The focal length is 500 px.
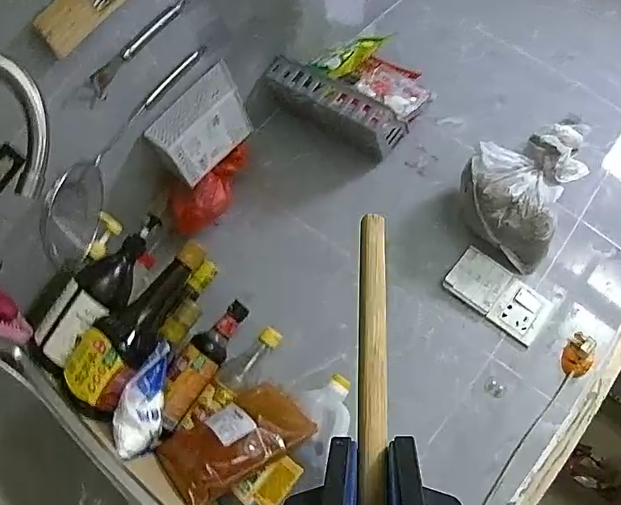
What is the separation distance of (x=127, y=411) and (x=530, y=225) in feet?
2.030

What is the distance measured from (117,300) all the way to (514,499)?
642 millimetres

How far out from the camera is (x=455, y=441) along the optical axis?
670 millimetres

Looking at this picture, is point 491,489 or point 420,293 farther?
point 420,293

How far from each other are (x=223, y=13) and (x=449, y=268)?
1.758ft

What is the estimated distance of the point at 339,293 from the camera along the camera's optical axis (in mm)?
783

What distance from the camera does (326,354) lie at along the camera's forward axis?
750 millimetres

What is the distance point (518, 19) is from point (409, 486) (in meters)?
1.134

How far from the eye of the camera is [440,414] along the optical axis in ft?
2.257

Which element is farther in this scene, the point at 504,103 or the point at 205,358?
the point at 504,103

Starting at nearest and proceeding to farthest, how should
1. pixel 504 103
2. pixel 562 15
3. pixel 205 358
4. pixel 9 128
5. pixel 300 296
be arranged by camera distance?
pixel 9 128, pixel 205 358, pixel 300 296, pixel 504 103, pixel 562 15

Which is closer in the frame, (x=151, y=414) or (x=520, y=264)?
(x=151, y=414)

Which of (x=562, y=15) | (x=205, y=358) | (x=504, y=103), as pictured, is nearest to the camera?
(x=205, y=358)

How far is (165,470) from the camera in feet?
1.951

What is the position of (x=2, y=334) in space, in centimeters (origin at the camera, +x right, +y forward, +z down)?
(-40.6, 55.2, 8.9)

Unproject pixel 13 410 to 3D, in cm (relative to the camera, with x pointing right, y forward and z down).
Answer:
(-36.9, 50.4, 17.5)

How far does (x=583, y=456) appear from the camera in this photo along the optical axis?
5.634ft

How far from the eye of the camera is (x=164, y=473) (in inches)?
23.09

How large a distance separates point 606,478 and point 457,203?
5.418ft

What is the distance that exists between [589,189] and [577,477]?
4.911ft

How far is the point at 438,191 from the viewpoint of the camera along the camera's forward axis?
2.706 feet

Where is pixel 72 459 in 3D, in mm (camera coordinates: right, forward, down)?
(-278, 482, 221)

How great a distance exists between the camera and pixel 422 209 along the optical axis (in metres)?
0.816
